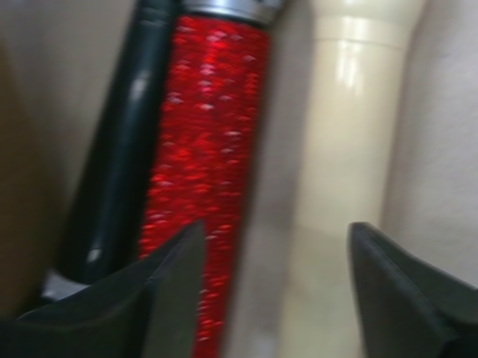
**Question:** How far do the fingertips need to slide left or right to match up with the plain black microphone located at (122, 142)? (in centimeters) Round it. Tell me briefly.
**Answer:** Approximately 7 cm left.

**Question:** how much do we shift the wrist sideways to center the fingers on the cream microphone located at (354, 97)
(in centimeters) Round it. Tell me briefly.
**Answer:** 3 cm right.

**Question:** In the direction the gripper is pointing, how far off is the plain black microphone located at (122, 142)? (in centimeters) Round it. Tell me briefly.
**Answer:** 6 cm forward.

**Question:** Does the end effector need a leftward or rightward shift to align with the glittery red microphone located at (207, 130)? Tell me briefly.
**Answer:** Going by the photo, left.

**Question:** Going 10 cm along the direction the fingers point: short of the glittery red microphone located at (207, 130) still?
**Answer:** nope

